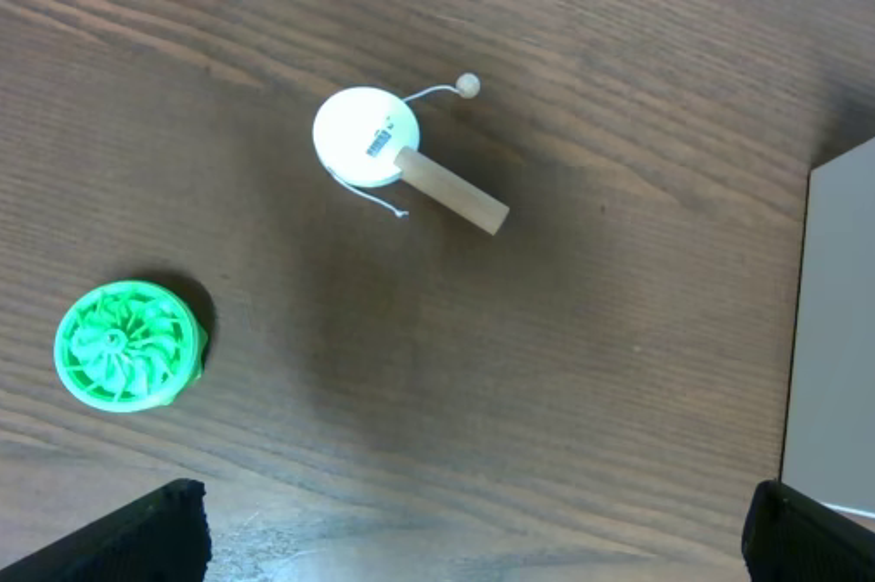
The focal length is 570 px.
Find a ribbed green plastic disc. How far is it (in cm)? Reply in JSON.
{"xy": [130, 336], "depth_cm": 21.9}
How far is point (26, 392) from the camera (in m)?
0.229
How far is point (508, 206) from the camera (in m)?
0.284
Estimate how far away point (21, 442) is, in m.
0.225
